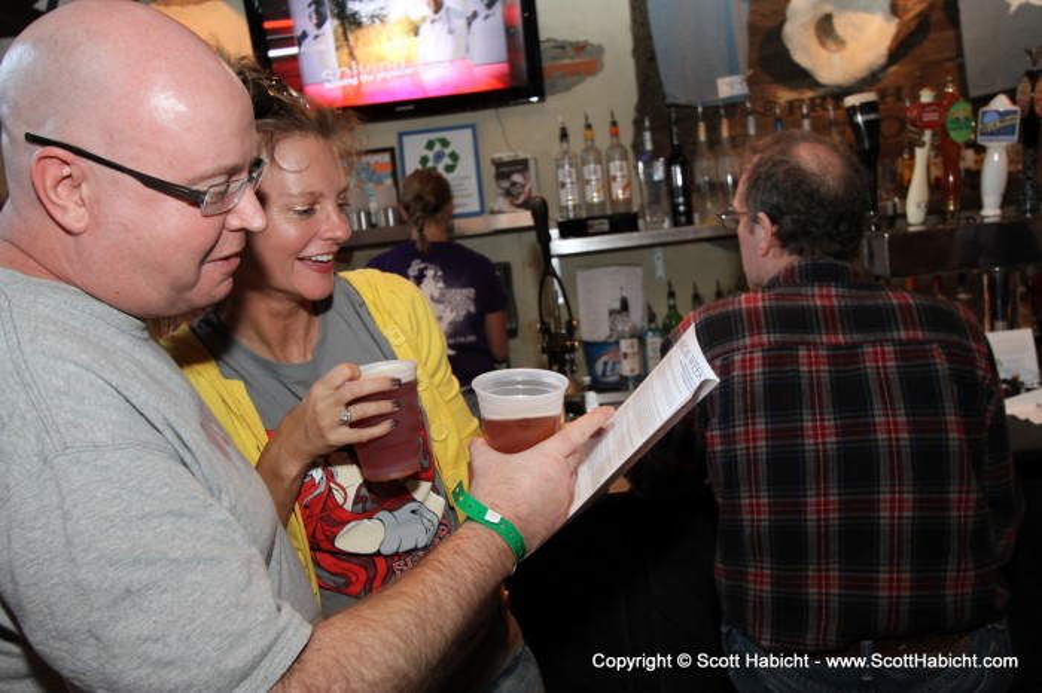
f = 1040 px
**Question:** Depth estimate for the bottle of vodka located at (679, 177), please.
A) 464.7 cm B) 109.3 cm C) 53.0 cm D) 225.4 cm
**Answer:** D

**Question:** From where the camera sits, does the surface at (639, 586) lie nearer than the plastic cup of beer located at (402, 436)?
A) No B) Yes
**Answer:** A

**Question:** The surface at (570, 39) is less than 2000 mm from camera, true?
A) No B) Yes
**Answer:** A

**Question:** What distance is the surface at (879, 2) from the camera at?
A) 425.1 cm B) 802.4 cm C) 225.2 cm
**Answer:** C

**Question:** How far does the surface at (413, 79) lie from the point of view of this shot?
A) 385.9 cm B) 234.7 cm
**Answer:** B

